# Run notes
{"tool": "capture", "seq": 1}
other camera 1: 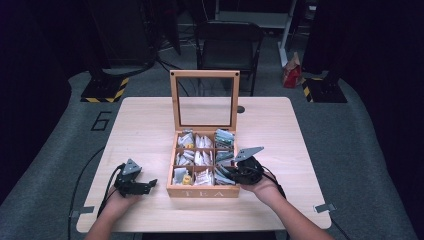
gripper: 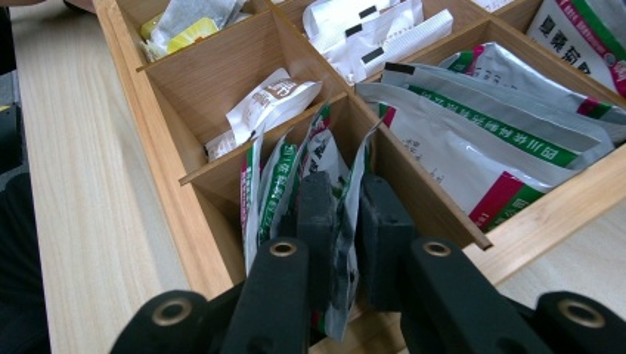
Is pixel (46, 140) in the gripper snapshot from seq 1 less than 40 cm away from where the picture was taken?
yes
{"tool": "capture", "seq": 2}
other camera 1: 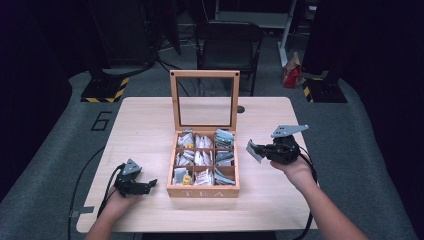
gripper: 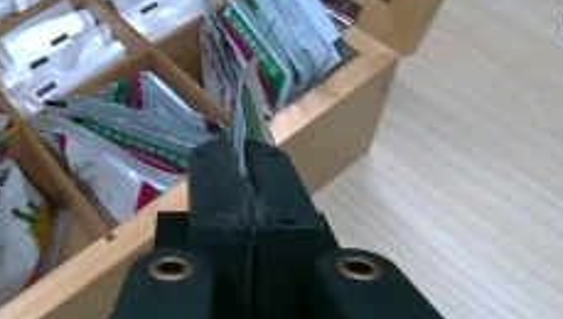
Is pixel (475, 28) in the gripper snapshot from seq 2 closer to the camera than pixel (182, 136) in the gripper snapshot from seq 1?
no
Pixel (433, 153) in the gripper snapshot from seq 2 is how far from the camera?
~31.3 cm
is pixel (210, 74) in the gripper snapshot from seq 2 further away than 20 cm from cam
yes
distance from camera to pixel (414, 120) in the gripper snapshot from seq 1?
~12.1 cm
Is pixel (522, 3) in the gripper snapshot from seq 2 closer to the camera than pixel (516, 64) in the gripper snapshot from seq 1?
no
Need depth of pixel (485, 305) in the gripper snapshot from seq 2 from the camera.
~26.6 cm
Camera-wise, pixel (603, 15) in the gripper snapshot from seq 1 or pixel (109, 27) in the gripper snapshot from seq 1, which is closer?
pixel (603, 15) in the gripper snapshot from seq 1
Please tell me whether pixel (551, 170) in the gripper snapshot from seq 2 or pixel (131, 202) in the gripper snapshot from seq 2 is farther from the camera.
pixel (551, 170) in the gripper snapshot from seq 2
